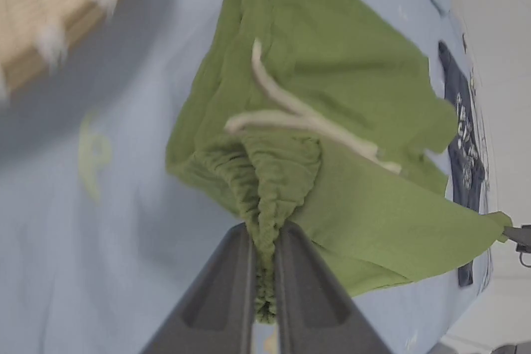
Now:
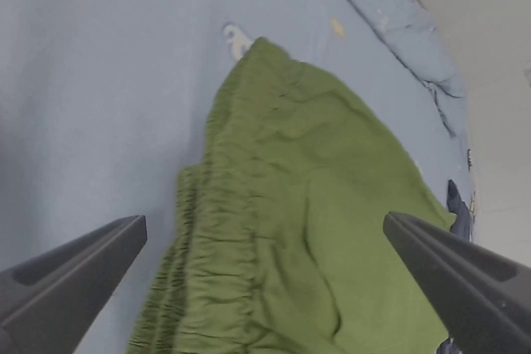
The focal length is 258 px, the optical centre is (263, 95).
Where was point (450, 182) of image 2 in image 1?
[440, 42]
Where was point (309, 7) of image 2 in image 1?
out of view
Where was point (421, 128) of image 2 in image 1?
out of view
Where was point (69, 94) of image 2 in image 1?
out of view
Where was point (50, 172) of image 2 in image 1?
out of view
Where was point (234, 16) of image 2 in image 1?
out of view
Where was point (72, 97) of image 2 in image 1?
out of view
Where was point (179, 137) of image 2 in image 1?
out of view
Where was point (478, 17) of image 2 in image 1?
out of view
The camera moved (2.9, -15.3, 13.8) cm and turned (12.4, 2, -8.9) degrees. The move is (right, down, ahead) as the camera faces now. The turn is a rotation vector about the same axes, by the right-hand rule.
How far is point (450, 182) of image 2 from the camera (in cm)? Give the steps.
In image 1: (440, 42)
Lens distortion: too large to triangulate
Depth by eye ≈ 55.0 cm
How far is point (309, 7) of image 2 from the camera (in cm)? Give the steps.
In image 1: out of view, so can't triangulate
Depth by eye ≈ 30.9 cm
